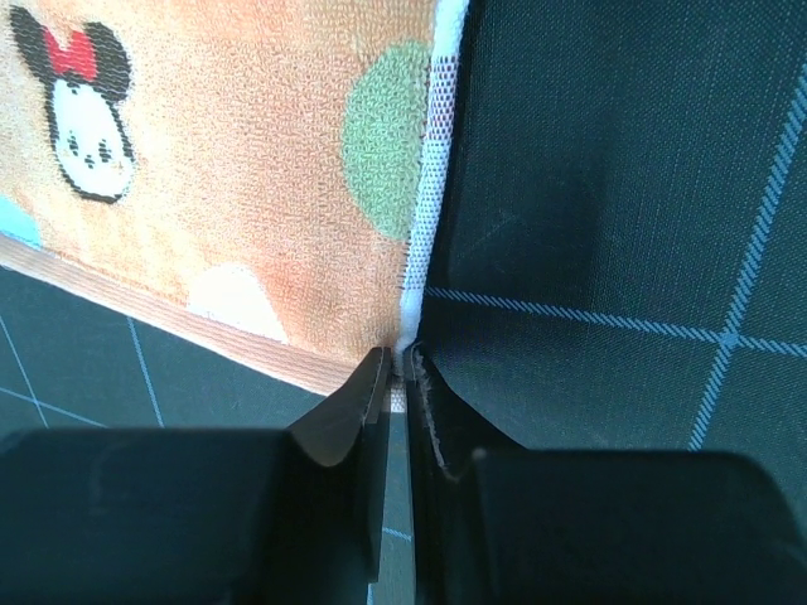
Determine how far the end effector tips are from the cloth at (x=211, y=170).
0.082 meters
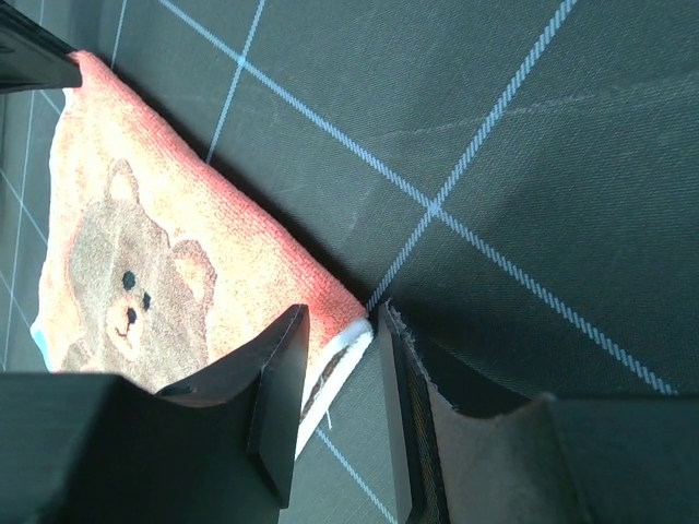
Determine how far the end effector tips are from the towel at (x=166, y=272).
0.113 meters
